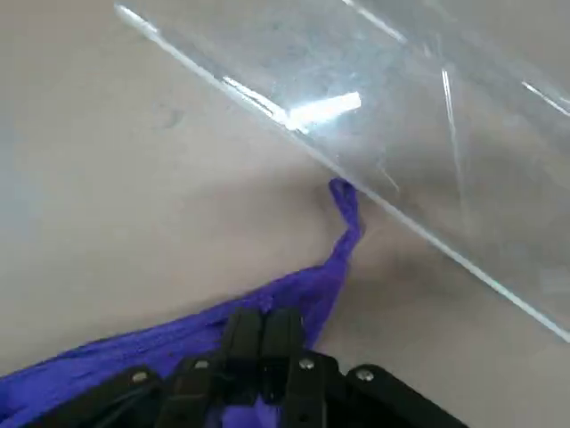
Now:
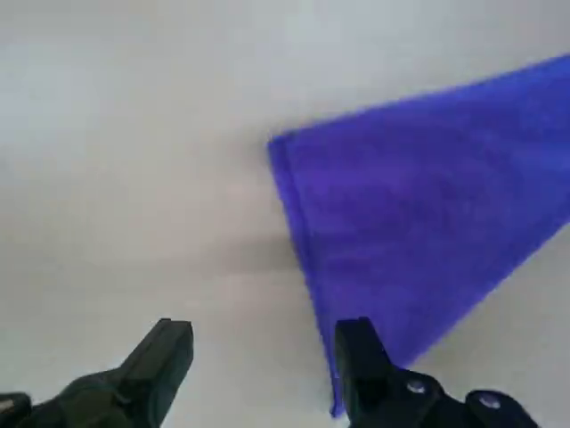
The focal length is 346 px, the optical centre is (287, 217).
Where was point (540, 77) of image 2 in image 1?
[189, 331]
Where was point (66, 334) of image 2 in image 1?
out of view
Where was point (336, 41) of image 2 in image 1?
[12, 304]
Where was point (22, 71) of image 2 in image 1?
out of view
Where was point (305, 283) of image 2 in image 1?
out of view
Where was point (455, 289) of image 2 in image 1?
out of view
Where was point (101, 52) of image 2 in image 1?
out of view
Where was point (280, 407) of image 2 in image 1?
out of view
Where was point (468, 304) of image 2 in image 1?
out of view
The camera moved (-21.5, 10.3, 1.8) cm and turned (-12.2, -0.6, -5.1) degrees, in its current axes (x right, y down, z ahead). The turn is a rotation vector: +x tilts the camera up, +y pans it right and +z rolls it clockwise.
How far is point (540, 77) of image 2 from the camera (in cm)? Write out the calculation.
Same point in image 1: (189, 331)
Lens distortion: small
Without the rotation = (189, 331) rotated by (12.2, 0.6, 5.1) degrees = (191, 245)
Disparity in x = 191 - 540 = -349 px
Pixels from centre = 191 - 287 = -96 px
Depth = (focal length · move right - pixels from centre · move ahead) / disparity = (346 · (-21.5) - (-96) · 1.8) / (-349) = (-7439 - (-172.8)) / (-349) = -7266.2 / (-349) = 20.8 cm
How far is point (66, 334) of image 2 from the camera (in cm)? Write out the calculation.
Same point in image 1: out of view, so can't triangulate
Estimated depth ≈ 35.7 cm
